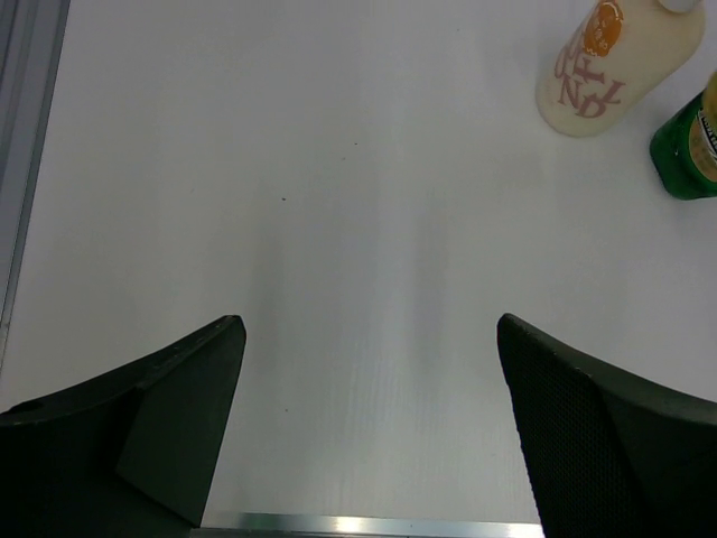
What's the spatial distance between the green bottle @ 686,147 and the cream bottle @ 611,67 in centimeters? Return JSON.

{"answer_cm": 11.6}

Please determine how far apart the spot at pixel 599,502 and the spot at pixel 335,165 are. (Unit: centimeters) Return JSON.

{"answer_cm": 34.9}

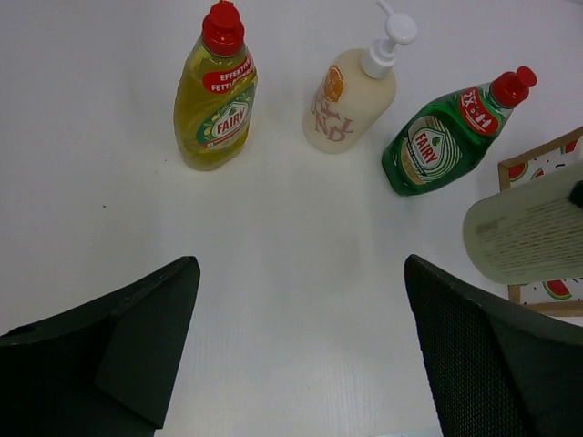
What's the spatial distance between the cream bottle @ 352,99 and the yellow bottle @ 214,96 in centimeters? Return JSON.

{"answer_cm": 14.4}

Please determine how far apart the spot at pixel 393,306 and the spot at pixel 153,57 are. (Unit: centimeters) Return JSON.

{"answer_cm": 42.6}

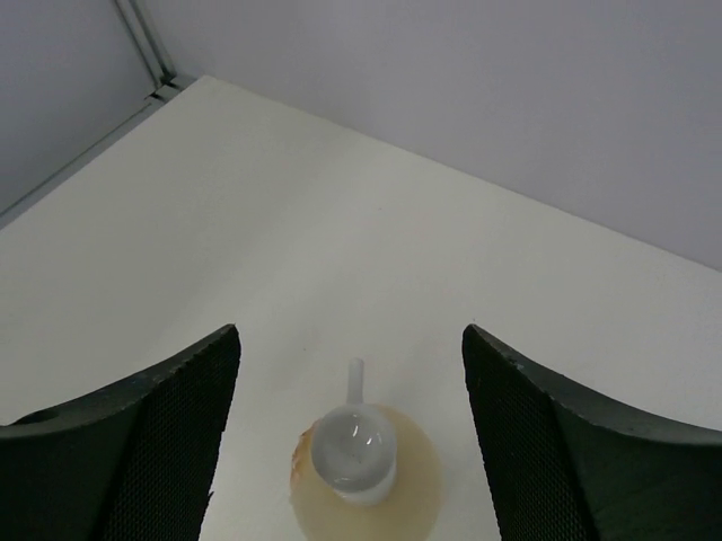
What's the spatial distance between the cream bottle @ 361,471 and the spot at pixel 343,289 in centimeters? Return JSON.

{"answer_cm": 26.1}

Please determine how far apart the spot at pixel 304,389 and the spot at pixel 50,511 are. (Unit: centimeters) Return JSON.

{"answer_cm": 30.2}

